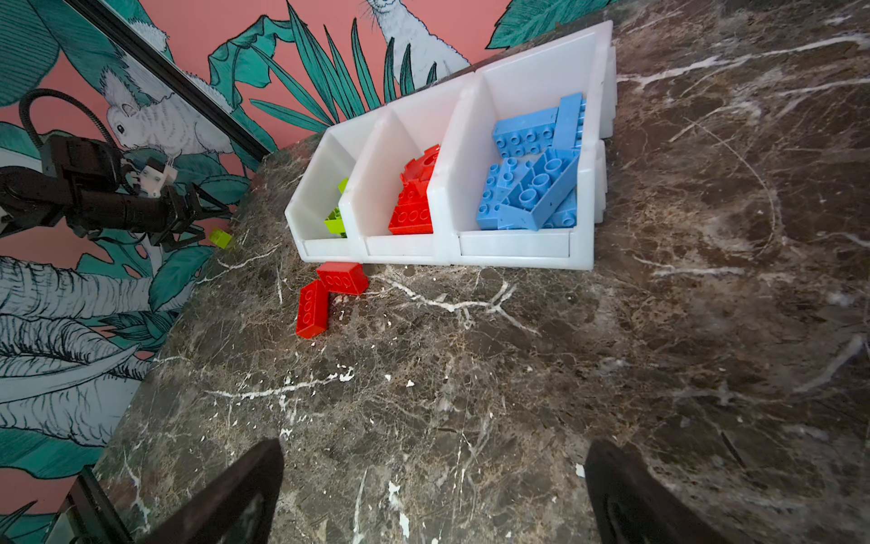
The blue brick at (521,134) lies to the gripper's right.
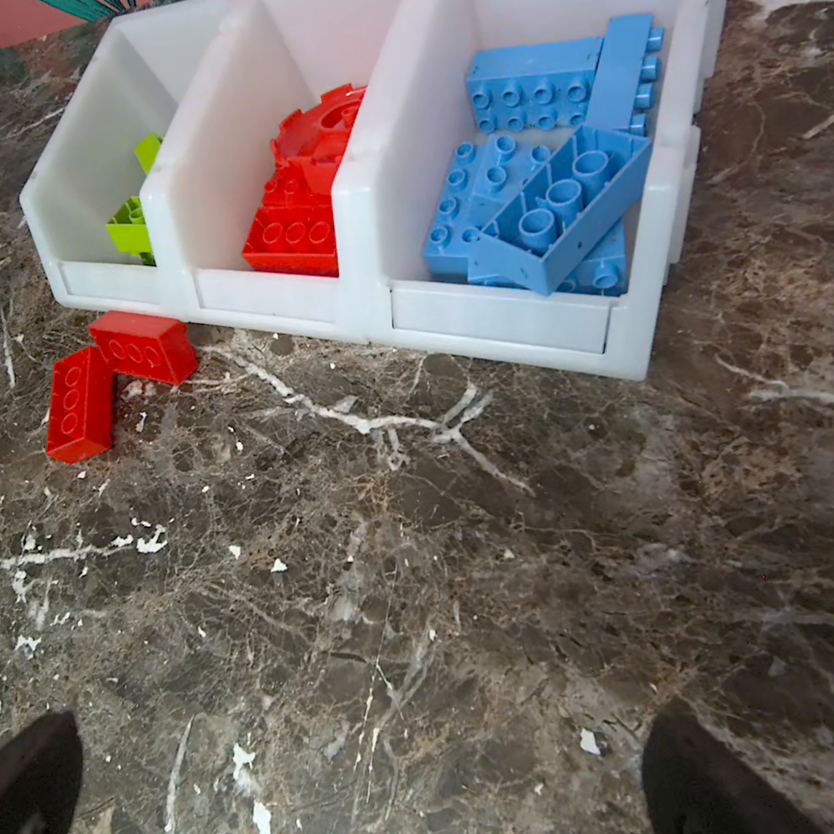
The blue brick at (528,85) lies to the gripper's right.
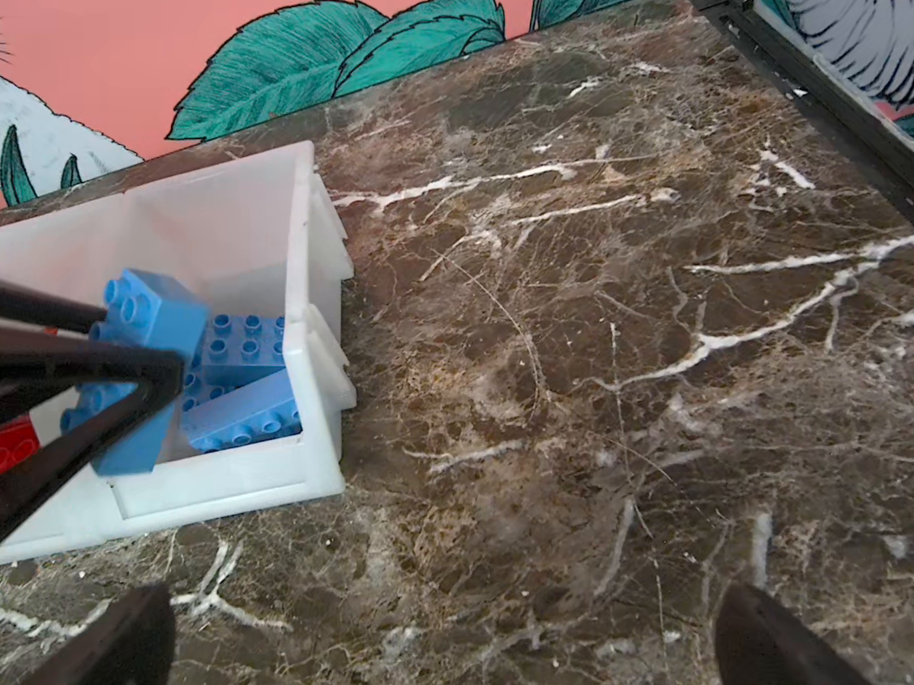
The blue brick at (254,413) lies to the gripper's left.
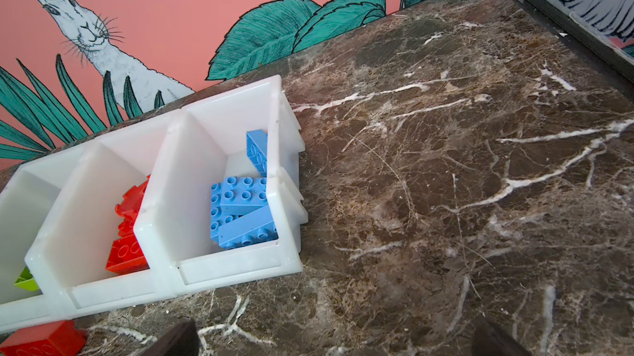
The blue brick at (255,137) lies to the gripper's left.
